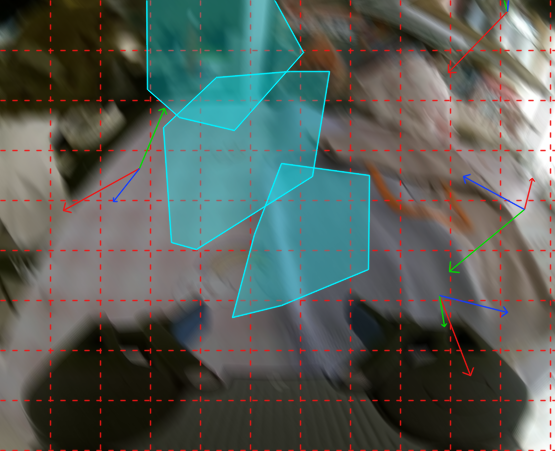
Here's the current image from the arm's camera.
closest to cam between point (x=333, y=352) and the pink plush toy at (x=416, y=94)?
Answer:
Point (x=333, y=352).
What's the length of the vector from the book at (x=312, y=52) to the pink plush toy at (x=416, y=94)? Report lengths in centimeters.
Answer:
Around 22.5 cm.
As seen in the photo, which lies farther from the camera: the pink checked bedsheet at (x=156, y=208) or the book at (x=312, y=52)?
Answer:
The book.
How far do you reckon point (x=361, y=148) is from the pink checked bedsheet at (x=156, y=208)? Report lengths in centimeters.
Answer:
Around 27.1 cm.
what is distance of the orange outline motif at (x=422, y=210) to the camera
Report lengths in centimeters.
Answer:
Around 24.9 cm.
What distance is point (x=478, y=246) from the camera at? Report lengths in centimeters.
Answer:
Around 23.3 cm.
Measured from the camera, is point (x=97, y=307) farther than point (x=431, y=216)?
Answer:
No.
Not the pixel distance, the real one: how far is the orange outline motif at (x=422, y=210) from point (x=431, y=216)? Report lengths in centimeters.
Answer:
Around 1.2 cm.
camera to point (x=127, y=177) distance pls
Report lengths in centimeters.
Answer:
Around 26.5 cm.
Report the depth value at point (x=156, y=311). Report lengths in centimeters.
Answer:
Around 16.1 cm.
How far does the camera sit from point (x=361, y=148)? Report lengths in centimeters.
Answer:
Around 33.0 cm.
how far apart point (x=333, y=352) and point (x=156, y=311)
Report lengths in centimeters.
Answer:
Around 12.1 cm.
